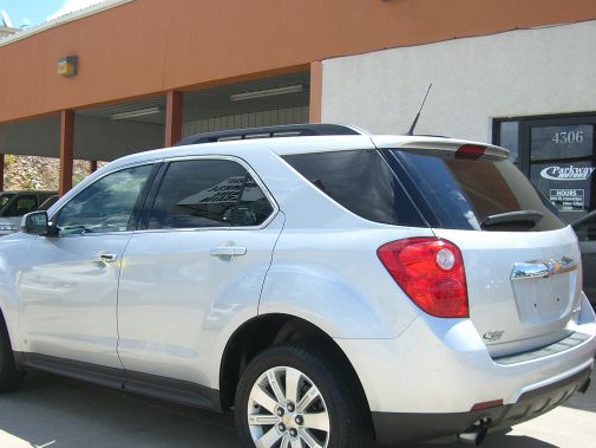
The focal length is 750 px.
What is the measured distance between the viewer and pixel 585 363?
4.06 meters

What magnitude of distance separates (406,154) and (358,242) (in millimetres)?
565

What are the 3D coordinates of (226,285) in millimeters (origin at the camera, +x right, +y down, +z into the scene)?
(-396, 338, 4110)

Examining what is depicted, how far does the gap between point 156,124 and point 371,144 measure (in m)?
18.6

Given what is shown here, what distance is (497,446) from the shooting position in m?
4.68

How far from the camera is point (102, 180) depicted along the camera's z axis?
5.28m

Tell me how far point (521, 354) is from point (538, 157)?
4.48m

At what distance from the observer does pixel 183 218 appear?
4553 mm

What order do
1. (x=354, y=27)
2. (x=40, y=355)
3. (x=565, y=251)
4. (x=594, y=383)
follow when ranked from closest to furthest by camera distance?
(x=565, y=251) → (x=40, y=355) → (x=594, y=383) → (x=354, y=27)

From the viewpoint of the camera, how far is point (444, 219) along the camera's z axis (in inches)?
143

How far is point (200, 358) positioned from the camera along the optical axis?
4.20 m

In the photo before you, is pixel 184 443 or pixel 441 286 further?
pixel 184 443

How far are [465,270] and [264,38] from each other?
7.10 m

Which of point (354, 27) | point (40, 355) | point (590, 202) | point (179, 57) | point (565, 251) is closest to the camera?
point (565, 251)

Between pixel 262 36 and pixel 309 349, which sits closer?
pixel 309 349

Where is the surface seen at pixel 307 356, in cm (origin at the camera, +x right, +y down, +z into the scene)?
(5, 66, 374)

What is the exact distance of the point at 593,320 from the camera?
14.3ft

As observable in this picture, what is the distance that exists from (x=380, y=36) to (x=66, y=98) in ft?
24.1

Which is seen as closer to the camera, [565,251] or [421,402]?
[421,402]

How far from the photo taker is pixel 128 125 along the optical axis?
21.7 metres

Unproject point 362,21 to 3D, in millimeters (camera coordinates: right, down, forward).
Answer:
(761, -2368, 8855)

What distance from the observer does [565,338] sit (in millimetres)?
4037

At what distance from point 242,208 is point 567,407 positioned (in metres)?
3.07
